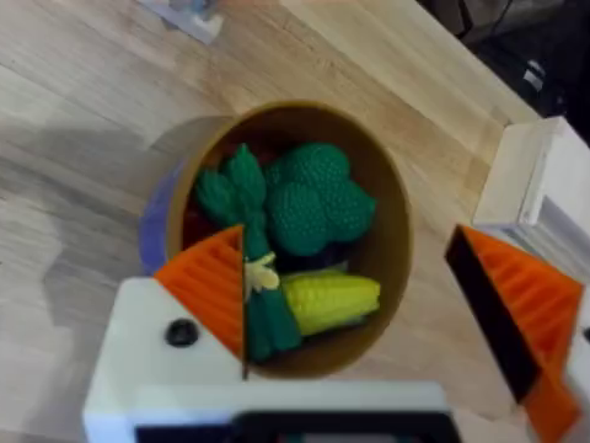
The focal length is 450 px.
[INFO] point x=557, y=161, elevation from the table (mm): 53
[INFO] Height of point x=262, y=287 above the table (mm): 94
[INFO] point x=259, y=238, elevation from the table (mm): 95
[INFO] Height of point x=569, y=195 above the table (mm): 54
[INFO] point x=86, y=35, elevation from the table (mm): 0
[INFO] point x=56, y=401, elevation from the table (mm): 0
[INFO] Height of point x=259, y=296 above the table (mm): 93
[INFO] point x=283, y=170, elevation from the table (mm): 80
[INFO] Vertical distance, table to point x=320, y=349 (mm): 74
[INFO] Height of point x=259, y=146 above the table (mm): 46
